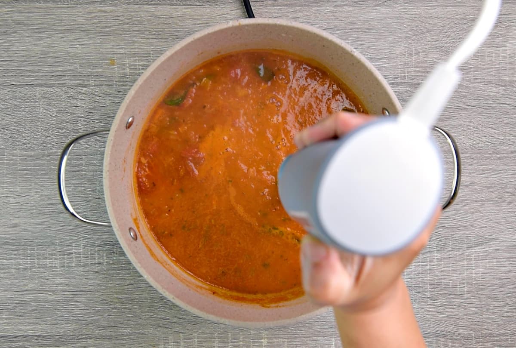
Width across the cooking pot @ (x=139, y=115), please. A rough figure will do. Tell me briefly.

The cooking pot @ (x=139, y=115) is approximately 27 cm in width.

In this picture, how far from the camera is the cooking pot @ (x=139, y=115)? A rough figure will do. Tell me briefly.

Seen from the camera, the cooking pot @ (x=139, y=115) lies at a depth of 52 cm.

